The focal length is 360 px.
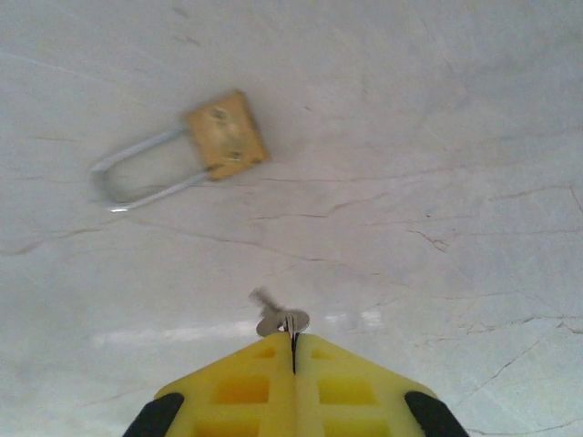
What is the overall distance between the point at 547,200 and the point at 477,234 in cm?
3.6

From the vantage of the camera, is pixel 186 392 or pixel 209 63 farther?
pixel 209 63

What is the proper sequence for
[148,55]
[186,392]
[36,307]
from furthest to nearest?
[36,307]
[148,55]
[186,392]

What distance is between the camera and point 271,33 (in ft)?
0.47

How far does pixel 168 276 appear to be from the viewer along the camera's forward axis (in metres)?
0.16

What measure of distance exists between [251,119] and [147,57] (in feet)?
0.17

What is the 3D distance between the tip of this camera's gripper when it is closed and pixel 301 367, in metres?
0.02

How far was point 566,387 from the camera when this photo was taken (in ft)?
0.61

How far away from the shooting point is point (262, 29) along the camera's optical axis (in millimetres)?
144

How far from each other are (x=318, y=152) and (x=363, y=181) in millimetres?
24

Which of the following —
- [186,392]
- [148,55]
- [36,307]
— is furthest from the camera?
[36,307]

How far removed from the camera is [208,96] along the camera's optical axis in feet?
0.49

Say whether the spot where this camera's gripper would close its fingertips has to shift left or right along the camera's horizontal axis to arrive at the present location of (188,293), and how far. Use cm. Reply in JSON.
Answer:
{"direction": "left", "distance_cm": 4.8}

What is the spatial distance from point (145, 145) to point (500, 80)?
15.4 centimetres

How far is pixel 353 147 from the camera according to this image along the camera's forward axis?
156 millimetres

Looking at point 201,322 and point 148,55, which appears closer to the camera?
point 148,55

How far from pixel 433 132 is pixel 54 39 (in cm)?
16.1

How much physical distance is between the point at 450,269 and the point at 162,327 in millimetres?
140

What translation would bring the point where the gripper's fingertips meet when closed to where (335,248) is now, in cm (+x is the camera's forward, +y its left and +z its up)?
(7.2, -2.1, 2.2)

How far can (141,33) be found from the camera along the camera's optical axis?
14.2cm

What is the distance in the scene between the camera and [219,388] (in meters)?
0.07

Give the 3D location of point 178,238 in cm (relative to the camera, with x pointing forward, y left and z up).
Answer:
(16.1, 4.9, -0.9)

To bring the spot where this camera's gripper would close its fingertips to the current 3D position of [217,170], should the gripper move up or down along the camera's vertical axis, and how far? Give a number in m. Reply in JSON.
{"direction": "up", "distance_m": 0.055}

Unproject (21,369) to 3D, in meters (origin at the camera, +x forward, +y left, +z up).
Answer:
(0.170, 0.128, -0.072)

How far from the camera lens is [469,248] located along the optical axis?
0.552 ft

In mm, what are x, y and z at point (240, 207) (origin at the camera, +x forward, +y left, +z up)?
(159, 21, 6)
